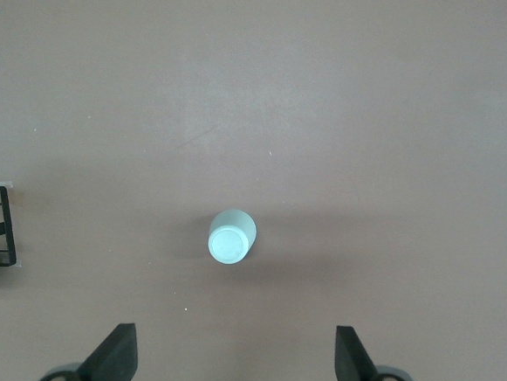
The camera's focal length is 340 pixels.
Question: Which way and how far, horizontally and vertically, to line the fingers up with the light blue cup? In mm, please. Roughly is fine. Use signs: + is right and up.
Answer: (-25, 2)

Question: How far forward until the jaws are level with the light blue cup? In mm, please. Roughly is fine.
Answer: 305

